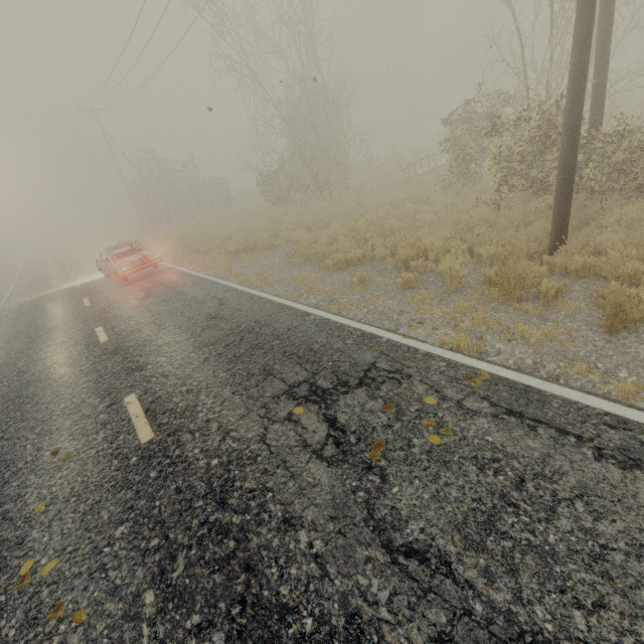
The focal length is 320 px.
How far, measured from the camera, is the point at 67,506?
367 cm

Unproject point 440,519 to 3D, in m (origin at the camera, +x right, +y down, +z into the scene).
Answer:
(0.95, 1.58, 2.58)

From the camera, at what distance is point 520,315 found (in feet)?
16.7

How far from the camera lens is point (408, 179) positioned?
806 inches

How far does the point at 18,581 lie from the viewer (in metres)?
3.04

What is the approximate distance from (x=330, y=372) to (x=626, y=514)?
10.5 feet

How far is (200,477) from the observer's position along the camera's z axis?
354 centimetres

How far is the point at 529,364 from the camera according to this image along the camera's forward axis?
409cm

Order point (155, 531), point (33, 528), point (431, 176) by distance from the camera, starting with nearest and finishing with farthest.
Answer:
1. point (155, 531)
2. point (33, 528)
3. point (431, 176)

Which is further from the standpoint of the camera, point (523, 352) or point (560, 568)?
point (523, 352)

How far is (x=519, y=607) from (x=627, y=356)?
131 inches

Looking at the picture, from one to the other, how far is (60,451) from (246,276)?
23.7 ft

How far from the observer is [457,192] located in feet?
43.7

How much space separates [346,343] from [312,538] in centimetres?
303

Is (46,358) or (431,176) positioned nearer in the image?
(46,358)

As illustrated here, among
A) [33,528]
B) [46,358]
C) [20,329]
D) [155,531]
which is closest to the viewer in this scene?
[155,531]

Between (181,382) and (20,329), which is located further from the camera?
(20,329)

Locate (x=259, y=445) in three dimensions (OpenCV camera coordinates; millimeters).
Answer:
(-731, 1432, 3740)

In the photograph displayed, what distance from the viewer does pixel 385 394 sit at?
3998 millimetres

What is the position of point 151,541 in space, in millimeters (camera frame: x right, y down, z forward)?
(-1600, 2063, 3021)

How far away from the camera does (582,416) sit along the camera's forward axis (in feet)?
10.3

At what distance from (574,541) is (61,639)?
3.91 metres
